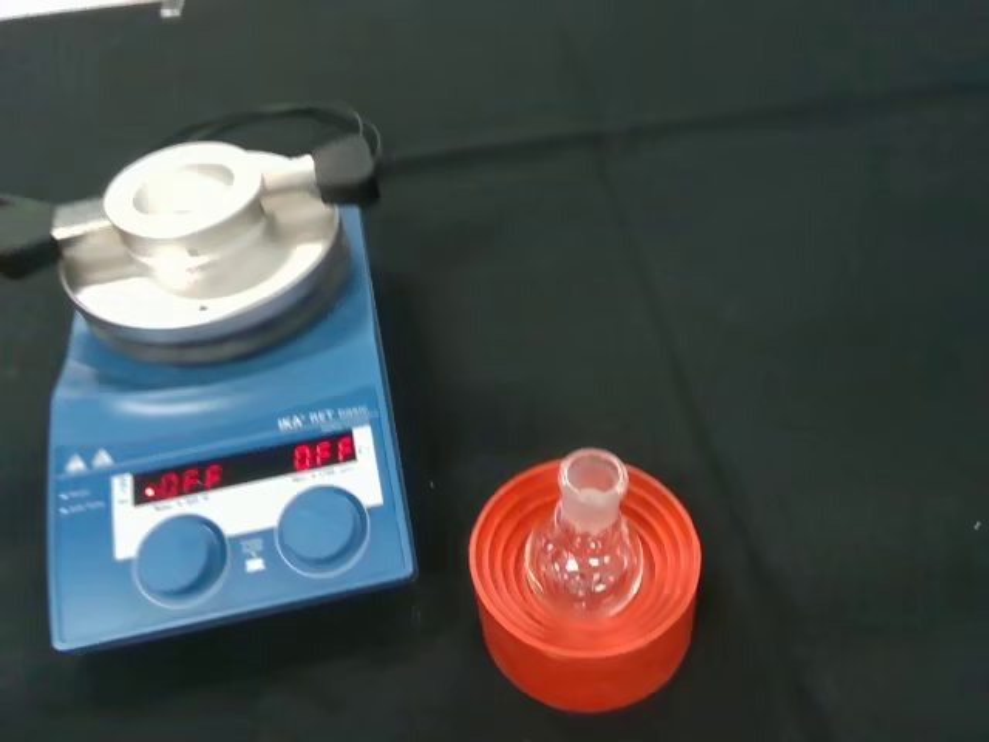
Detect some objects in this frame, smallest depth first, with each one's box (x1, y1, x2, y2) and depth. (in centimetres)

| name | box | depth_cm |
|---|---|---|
| red flask stand | [470, 461, 702, 713] | 36.2 |
| blue hotplate stirrer | [0, 138, 414, 651] | 44.3 |

